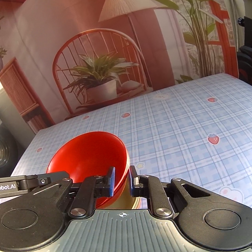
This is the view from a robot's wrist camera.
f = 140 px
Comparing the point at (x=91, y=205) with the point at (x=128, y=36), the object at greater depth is the point at (x=128, y=36).
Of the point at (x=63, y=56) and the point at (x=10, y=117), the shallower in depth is the point at (x=63, y=56).
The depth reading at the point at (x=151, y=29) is 50.0 cm.
